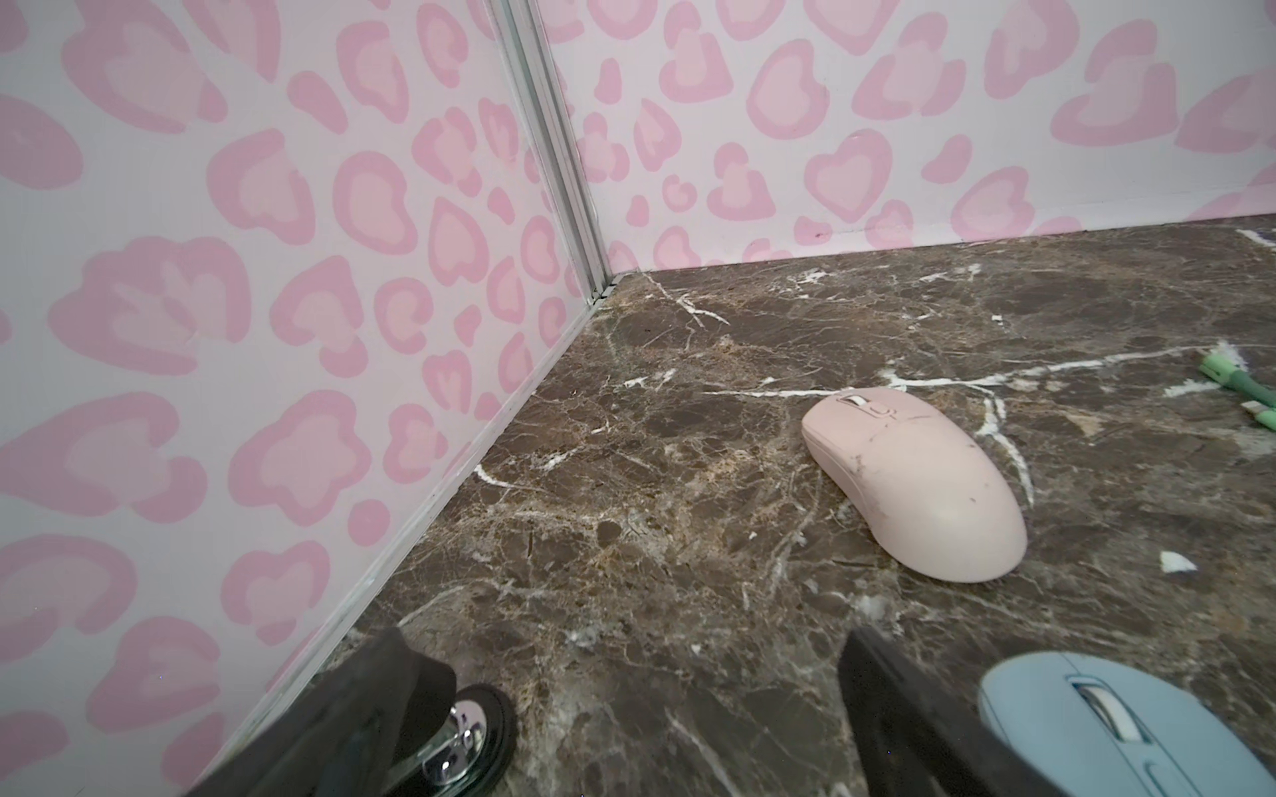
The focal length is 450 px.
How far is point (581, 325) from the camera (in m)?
0.481
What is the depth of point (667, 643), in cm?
20.1
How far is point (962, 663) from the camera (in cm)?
16.9
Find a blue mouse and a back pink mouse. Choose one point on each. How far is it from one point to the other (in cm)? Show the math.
Blue mouse: pixel (1118, 731), depth ≈ 12.5 cm
Back pink mouse: pixel (918, 483), depth ≈ 19.3 cm
Difference across the image ≈ 5.3 cm
Depth difference = 19.3 - 12.5 = 6.8 cm
Total distance = √(difference across the image² + depth difference²) = √(5.3² + 6.8²) = 8.6 cm
